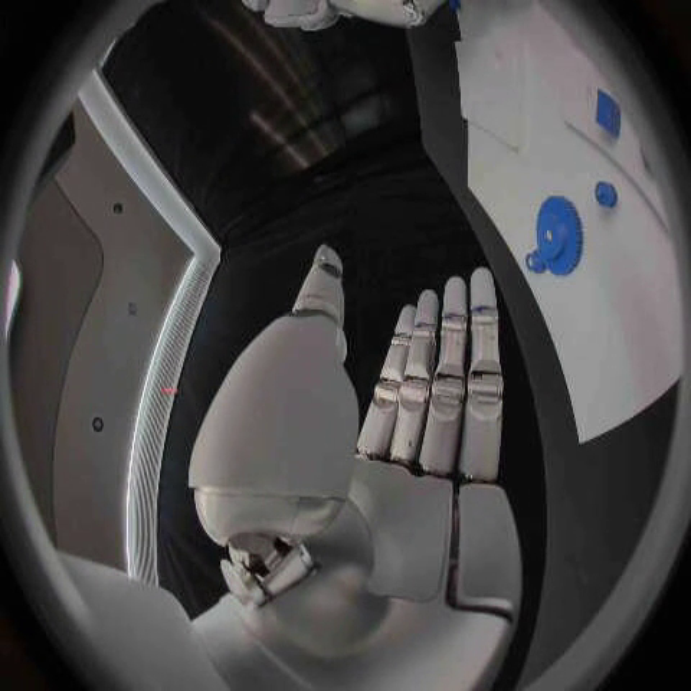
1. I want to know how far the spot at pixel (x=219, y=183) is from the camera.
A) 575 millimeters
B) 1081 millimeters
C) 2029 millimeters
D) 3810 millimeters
B)
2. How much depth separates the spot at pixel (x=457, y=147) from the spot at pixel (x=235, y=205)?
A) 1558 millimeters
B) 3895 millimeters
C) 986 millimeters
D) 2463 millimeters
C)
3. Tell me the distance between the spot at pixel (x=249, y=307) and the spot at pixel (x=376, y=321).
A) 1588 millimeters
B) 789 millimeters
B)
